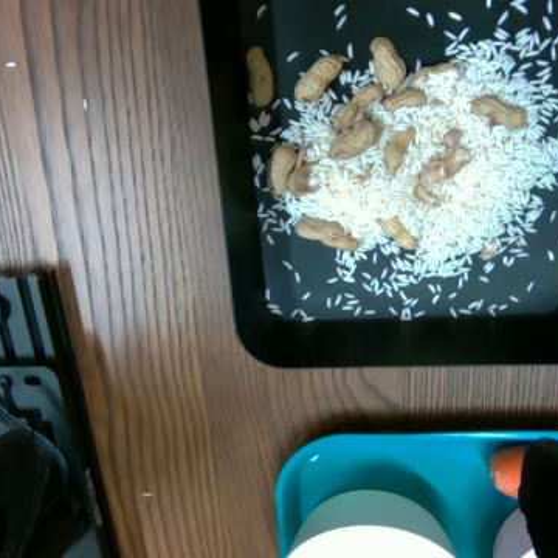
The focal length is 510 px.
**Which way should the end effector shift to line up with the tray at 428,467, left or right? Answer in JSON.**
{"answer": "right"}

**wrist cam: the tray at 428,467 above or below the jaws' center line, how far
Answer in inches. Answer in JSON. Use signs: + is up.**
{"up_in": -6.7}

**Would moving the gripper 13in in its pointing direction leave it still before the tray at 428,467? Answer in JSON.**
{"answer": false}

